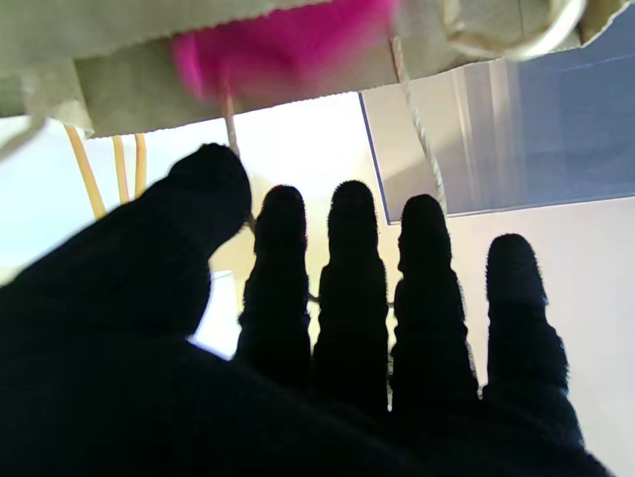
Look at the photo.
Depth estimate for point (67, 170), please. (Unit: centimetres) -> I'd estimate 48.7 centimetres.
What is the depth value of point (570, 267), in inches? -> Estimated at 16.3 inches.
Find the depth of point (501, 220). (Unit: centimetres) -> I'd estimate 41.5 centimetres.
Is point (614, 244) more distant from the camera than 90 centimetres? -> no
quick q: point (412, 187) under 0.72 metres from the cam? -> yes
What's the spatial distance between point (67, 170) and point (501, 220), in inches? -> Looks like 21.6 inches.
